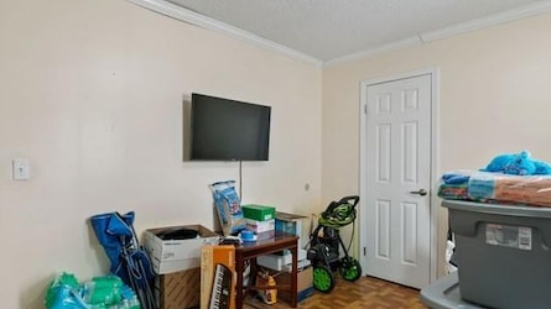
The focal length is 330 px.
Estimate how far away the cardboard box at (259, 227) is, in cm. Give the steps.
Endpoints: (245, 226), (274, 226)
True size ≈ 26.2 cm
Apparent size = 274 - 245 = 29 px
Depth = focal length * true size / apparent size = 330 * 26.2 / 29 = 298.1 cm
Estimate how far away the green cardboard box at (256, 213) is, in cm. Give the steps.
Endpoints: (242, 211), (275, 214)
True size ≈ 30.5 cm
Apparent size = sqrt((275 - 242)^2 + (214 - 211)^2) = 33 px
Depth = focal length * true size / apparent size = 330 * 30.5 / 33 = 305.0 cm
